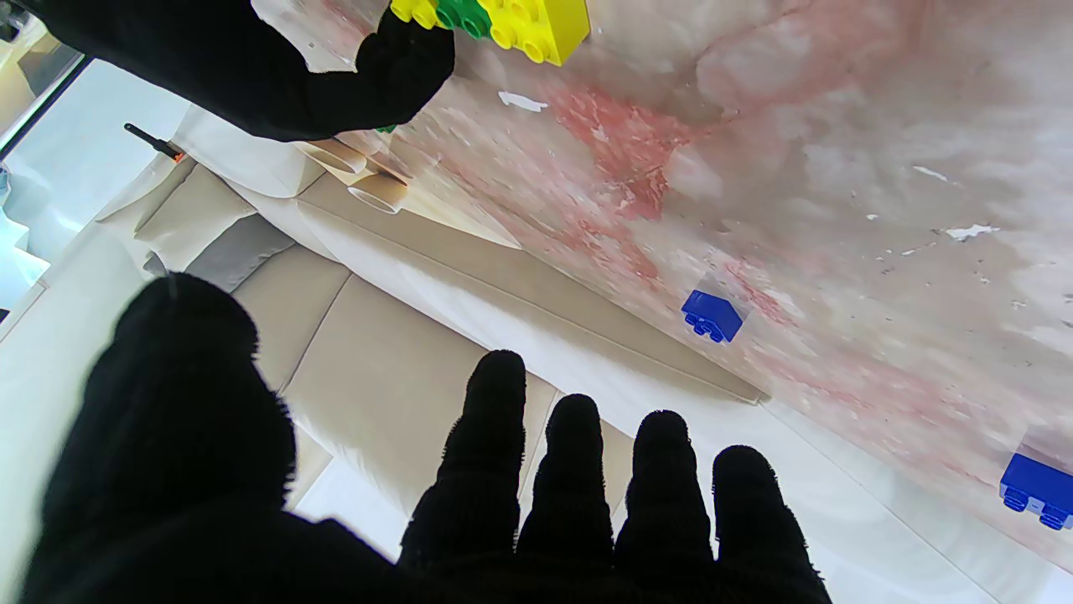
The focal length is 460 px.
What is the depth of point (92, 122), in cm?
195.7
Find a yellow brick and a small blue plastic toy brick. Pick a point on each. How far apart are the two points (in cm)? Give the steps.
Yellow brick: pixel (538, 26), depth: about 15.4 cm
Small blue plastic toy brick: pixel (1037, 485), depth: about 23.6 cm
Gap in the image plane: about 32.4 cm
Depth gap = 23.6 - 15.4 = 8.2 cm
Straight-line distance = sqrt(gap in the image plane^2 + depth gap^2) = sqrt(32.4^2 + 8.2^2) = 33.4 cm
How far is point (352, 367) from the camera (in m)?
0.616
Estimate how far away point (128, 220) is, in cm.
84.9
